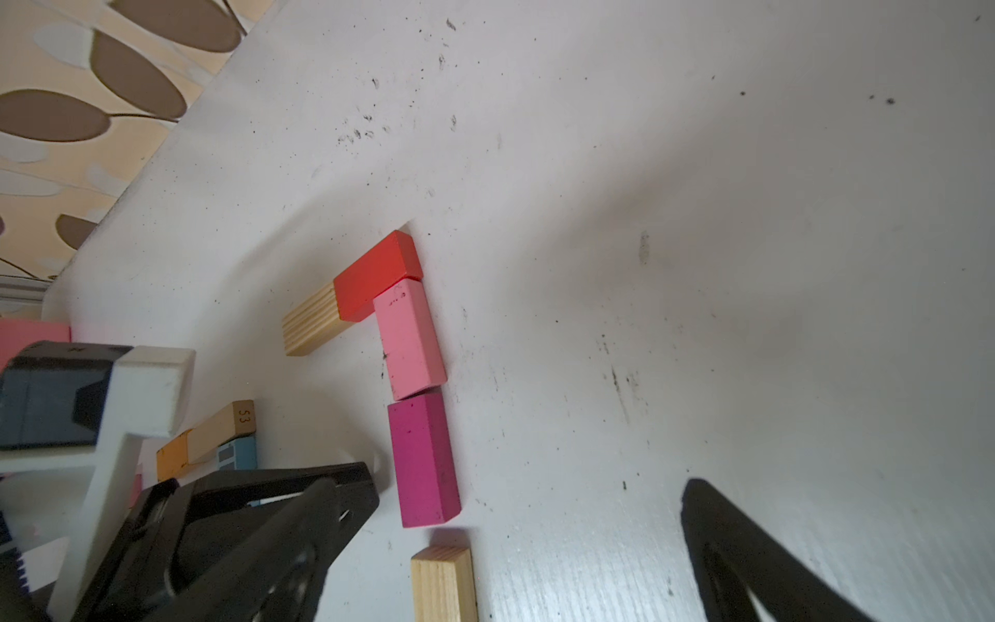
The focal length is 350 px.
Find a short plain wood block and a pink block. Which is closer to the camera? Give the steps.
Short plain wood block: at (312, 322), depth ≈ 24.3 cm
Pink block: at (420, 433), depth ≈ 18.9 cm
Depths: 18.9 < 24.3
Closer to the camera: pink block
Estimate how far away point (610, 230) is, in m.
0.175
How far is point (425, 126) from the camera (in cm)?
24.2
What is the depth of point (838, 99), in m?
0.141
